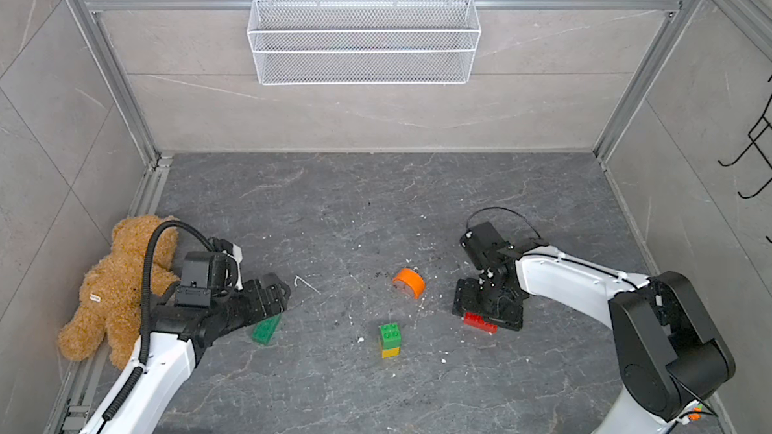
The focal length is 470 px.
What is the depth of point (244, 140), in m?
1.241
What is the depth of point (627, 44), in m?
1.045
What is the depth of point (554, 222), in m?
1.098
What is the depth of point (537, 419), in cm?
82.6
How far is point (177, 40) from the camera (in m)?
1.017
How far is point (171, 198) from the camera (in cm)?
114.2
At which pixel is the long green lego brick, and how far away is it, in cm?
(263, 331), 90.8 cm
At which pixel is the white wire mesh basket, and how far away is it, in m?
(290, 48), 0.955 m
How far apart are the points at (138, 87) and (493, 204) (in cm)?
89.0
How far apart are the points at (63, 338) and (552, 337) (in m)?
0.935
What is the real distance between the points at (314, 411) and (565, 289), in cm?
48.8
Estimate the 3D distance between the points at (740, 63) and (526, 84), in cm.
39.2
